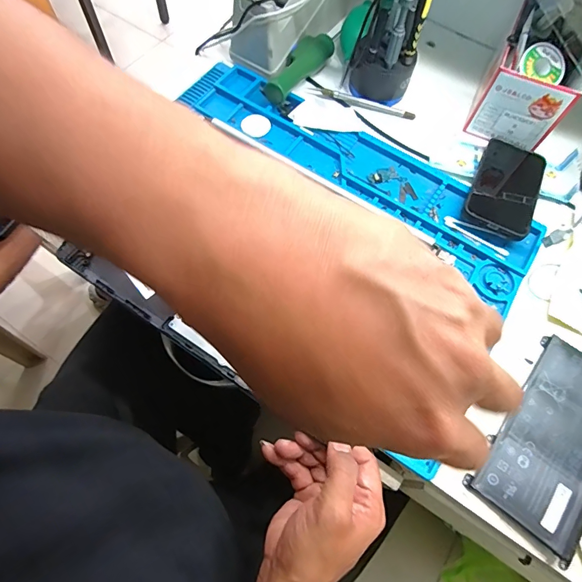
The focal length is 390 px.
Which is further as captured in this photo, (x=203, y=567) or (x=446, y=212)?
(x=446, y=212)

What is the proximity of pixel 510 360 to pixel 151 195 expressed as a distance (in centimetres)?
40.2

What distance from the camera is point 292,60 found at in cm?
51.5

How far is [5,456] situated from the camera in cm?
24.3

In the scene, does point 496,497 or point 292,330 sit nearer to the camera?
point 292,330

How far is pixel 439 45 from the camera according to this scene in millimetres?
590

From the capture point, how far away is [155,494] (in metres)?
0.32

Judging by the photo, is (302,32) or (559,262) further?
(302,32)

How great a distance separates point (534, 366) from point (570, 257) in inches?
5.71

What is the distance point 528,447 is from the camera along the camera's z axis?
1.164 feet

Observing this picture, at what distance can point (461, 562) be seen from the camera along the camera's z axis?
2.154 ft

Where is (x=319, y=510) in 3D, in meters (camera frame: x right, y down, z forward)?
(0.022, 0.165, 0.291)

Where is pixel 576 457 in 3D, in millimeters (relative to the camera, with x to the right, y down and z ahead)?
(257, 149, 349)

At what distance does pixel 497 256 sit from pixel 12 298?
132.6cm

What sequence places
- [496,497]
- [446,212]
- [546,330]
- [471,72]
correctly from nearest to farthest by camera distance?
[496,497], [546,330], [446,212], [471,72]

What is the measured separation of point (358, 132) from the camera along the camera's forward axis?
499 millimetres

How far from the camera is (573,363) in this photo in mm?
391

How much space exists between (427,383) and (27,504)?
23.8cm

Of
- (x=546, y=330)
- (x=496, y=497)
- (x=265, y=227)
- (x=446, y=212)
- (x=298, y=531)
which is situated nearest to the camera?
(x=265, y=227)

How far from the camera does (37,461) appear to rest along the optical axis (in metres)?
0.26

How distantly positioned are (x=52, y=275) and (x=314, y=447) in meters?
1.16

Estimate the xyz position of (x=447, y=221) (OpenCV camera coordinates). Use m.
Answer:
(0.184, -0.082, 0.457)

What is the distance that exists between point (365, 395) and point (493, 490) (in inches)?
11.85
